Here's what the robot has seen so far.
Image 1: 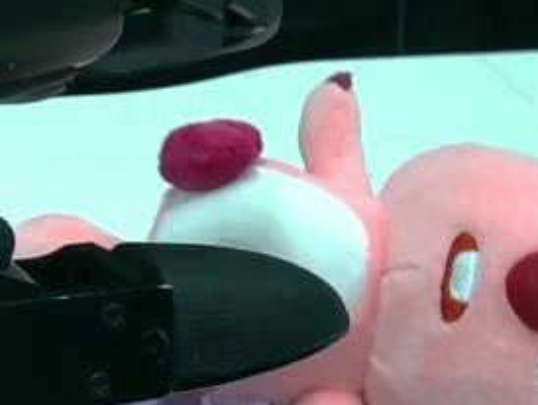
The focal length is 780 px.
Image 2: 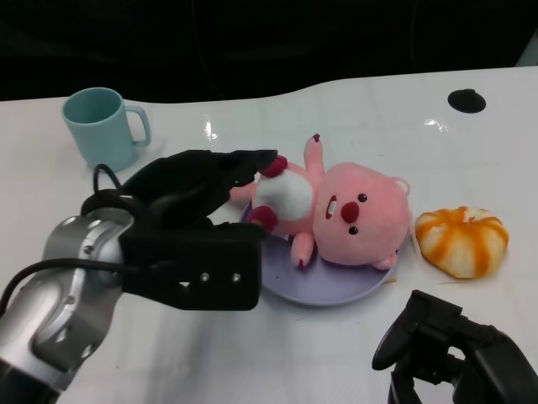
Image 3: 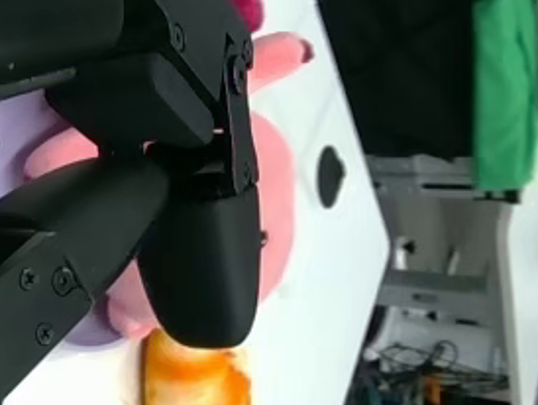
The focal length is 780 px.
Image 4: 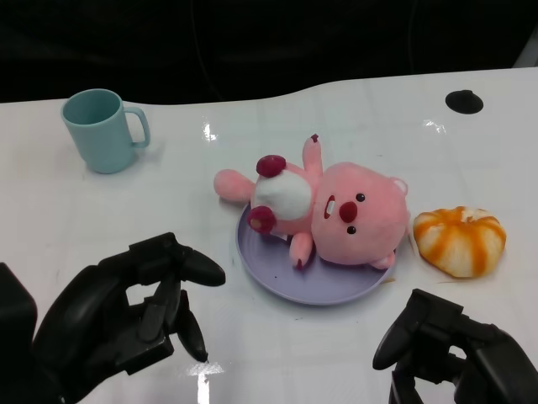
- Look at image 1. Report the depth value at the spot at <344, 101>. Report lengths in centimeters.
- 31.2 cm.
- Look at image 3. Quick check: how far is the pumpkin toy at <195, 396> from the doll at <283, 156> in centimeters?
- 16.2 cm.
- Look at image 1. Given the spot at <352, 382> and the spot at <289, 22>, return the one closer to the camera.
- The spot at <352, 382>.
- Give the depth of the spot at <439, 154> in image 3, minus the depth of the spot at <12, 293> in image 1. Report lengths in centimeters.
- 103.3 cm.
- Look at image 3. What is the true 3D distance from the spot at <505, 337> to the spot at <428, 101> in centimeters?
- 51.9 cm.
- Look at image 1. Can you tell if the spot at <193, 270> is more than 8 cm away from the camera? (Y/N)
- Y.
